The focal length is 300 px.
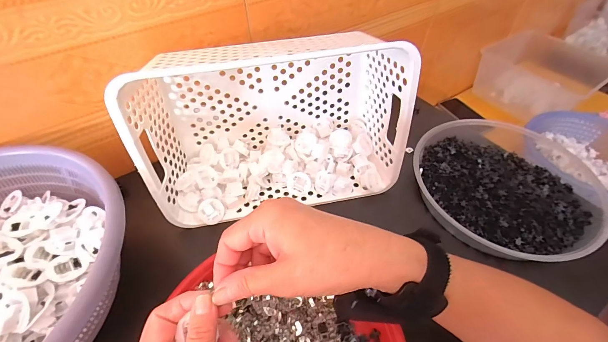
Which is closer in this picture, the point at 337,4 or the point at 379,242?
the point at 379,242

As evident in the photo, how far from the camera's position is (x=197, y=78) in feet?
1.255

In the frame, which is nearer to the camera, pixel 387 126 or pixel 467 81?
pixel 387 126

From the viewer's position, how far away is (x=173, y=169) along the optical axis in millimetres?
393

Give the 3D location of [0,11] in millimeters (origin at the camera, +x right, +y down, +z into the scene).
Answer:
(-293, -154, 285)

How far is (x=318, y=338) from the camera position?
0.294 m

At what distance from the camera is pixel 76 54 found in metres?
0.339

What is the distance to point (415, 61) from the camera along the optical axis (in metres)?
0.302

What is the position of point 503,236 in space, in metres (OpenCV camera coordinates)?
(0.243, 0.080, 0.360)

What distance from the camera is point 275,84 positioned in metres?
0.407

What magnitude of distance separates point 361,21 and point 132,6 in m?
0.385

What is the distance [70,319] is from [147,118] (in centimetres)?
20.8

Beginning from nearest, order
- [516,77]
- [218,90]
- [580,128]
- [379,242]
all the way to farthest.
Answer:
[379,242], [218,90], [580,128], [516,77]

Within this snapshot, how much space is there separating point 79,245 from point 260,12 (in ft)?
1.227

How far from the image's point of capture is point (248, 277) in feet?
0.684

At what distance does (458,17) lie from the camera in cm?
75.3

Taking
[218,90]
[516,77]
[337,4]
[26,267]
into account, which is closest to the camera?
[26,267]

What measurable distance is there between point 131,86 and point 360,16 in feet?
1.378

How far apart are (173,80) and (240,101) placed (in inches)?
3.44

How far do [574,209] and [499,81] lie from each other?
31.07 inches

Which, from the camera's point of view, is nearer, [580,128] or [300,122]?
[300,122]

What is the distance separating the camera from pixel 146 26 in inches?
14.27

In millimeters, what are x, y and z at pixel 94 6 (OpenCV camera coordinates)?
(-229, -180, 323)
